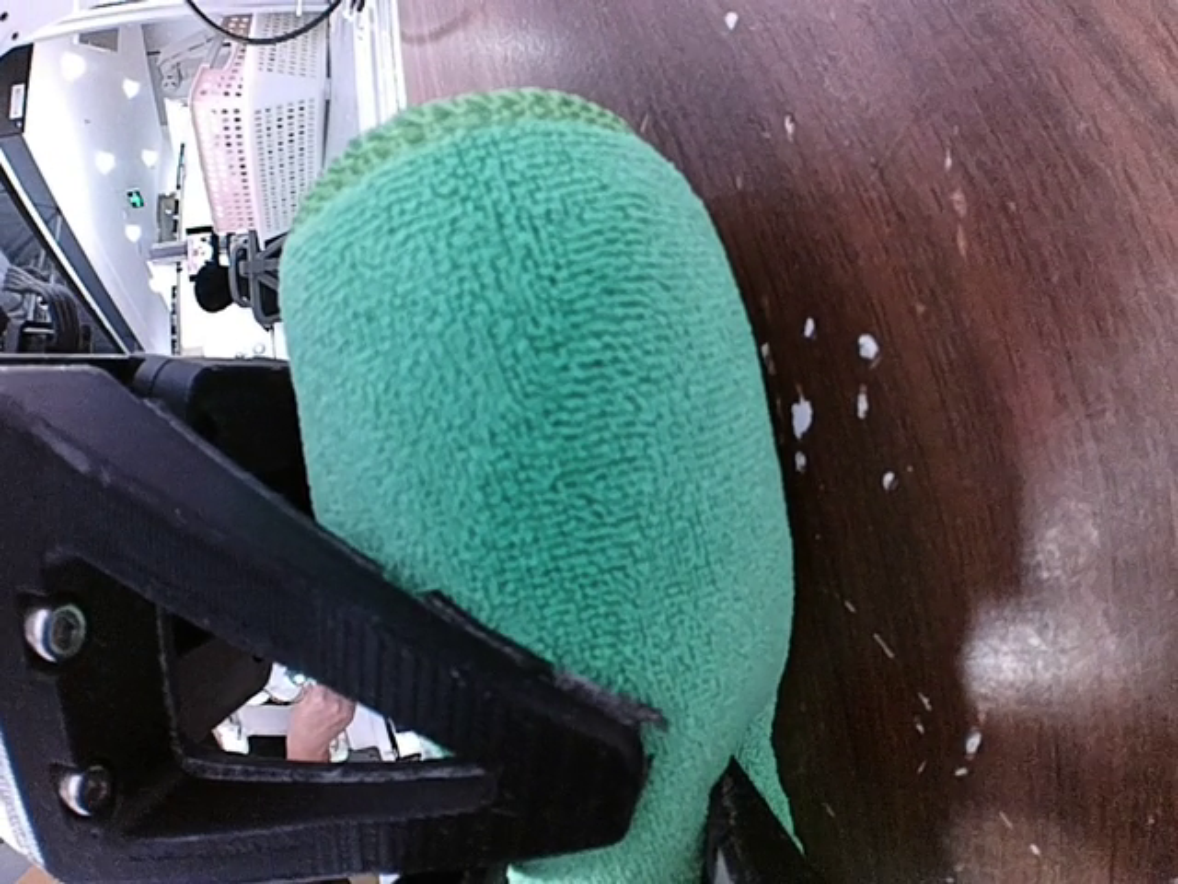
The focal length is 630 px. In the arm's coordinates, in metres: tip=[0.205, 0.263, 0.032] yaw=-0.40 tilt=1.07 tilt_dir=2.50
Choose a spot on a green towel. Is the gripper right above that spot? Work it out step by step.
Green towel: pixel (538, 433)
Going straight down, the gripper lands at: (734, 719)
Gap right in the picture ≈ 0.016 m (measured in the arm's xy plane; from this camera angle, the point appears left of the landing spot)
Gap up in the picture ≈ 0.061 m
Picture right, in the arm's axes = (cos(yaw), sin(yaw)) = (cos(-0.40), sin(-0.40)) = (0.921, -0.389)
Picture up, in the arm's axes = (-sin(yaw), cos(yaw)) = (0.389, 0.921)
Move = gap right × picture right + gap up × picture up = 0.016 × (0.921, -0.389) + 0.061 × (0.389, 0.921) = (0.038, 0.050) m
New position = tip + move = (0.205, 0.263) + (0.038, 0.050) = (0.243, 0.313) m
Distance to move = √(0.038² + 0.050²) = 0.063 m
Lined up (within 0.02 m)? 0.063 ≥ 0.02, so no
